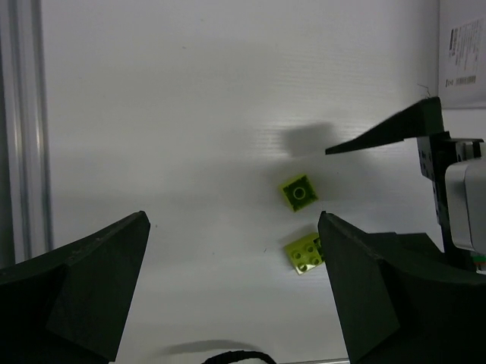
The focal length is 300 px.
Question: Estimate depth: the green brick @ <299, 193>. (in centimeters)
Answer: 32.8 centimeters

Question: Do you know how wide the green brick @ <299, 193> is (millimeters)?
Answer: 32 millimeters

